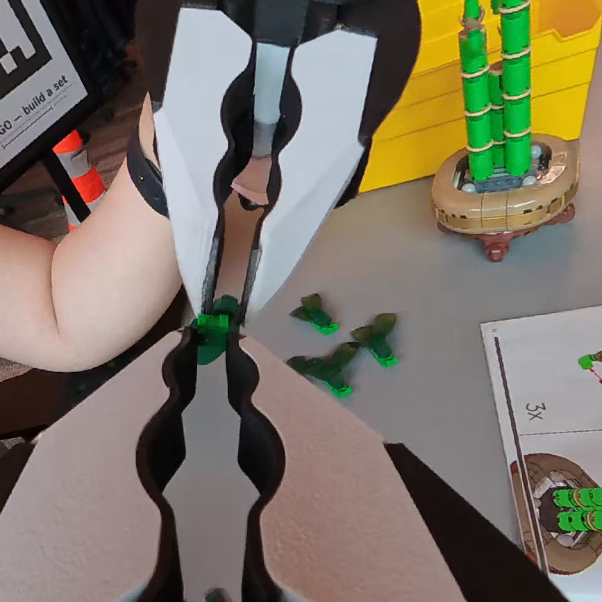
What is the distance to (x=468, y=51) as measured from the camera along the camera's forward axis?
1.304ft

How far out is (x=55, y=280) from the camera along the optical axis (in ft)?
1.374

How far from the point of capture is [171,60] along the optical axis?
0.183 meters

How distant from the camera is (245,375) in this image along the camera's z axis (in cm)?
11.6

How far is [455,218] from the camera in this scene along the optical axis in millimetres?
446

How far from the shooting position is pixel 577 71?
51.0cm

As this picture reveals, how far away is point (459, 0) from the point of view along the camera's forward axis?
0.666m

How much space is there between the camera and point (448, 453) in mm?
344

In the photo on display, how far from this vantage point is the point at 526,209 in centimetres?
42.6
